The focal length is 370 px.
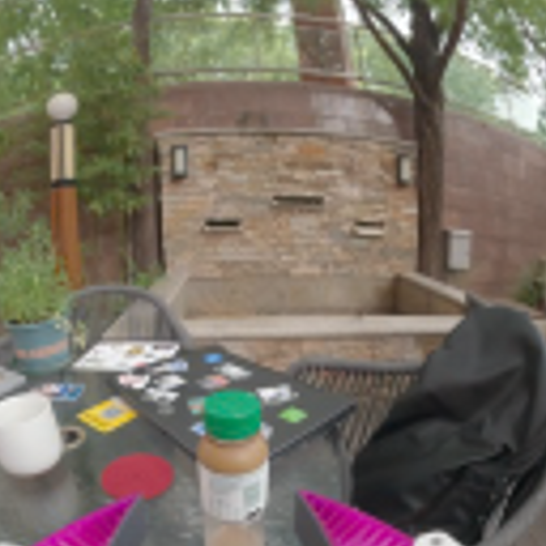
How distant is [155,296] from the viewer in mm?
1270

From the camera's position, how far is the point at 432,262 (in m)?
3.731

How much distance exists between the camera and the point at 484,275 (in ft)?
13.477

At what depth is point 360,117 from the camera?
367.6cm

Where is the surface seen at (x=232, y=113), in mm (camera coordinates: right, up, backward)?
(-351, 1646, -3535)

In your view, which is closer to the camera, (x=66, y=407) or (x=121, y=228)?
(x=66, y=407)

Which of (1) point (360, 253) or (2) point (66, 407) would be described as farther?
(1) point (360, 253)

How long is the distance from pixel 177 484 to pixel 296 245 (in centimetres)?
335.1

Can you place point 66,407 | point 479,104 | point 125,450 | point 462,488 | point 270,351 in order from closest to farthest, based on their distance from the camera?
point 462,488, point 125,450, point 66,407, point 270,351, point 479,104

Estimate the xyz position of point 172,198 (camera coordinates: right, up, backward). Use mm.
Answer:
(-923, 738, -3436)

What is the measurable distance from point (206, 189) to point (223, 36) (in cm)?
184.5

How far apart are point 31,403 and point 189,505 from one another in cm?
24.8

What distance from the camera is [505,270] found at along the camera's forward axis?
4142 mm

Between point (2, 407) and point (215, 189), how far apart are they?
3271 millimetres

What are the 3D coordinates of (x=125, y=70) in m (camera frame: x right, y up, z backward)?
(-1.061, 1.684, -2.476)

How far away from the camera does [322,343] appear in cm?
190.2

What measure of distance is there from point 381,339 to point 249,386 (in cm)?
150.8

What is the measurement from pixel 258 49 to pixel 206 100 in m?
0.856

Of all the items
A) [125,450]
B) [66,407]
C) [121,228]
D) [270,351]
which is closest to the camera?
[125,450]

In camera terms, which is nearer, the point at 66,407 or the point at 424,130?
the point at 66,407

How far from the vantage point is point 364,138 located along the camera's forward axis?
140.21 inches

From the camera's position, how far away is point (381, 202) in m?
3.671

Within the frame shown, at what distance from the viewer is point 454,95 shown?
3.739 m
